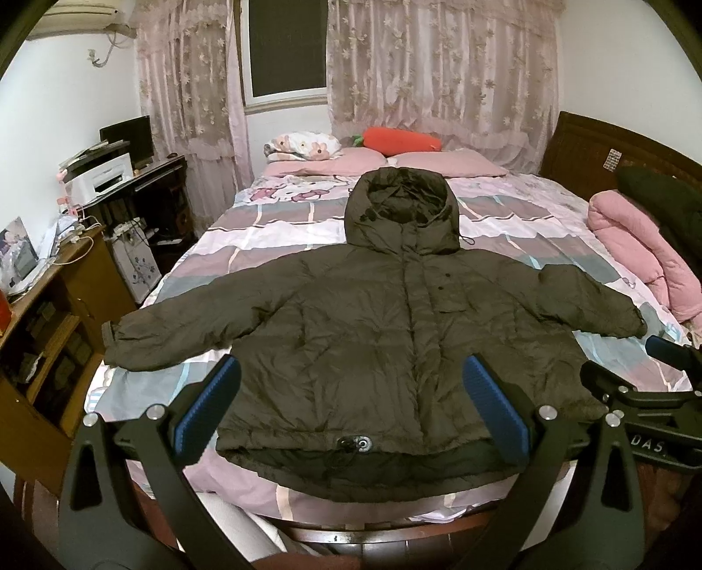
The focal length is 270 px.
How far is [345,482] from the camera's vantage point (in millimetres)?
244

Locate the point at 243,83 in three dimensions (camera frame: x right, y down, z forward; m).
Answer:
(-0.741, -1.348, 1.399)

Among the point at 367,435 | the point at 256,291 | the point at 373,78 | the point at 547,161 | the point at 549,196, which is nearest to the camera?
the point at 367,435

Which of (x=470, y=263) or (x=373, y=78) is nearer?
(x=470, y=263)

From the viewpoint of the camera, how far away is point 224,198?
5.361 feet

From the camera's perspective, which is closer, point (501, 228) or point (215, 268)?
point (215, 268)

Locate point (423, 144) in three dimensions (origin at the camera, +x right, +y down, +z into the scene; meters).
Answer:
(0.442, -0.824, 1.464)

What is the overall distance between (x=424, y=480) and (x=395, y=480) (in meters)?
0.035

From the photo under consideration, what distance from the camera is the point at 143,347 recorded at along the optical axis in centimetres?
38.6

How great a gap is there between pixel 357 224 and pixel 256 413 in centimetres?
52.9

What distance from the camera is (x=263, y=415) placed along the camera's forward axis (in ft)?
0.908

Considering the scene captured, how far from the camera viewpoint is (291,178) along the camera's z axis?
1297 millimetres

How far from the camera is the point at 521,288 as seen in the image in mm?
515

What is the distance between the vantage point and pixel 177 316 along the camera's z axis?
45.0 cm

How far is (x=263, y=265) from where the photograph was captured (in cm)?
60.5

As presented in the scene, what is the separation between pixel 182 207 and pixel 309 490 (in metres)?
2.025

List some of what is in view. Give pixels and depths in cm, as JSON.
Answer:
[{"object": "bed", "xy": [272, 227], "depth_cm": 83.4}, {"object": "carrot cushion", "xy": [402, 140], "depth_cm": 145.9}]

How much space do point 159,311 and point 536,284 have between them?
0.832 meters
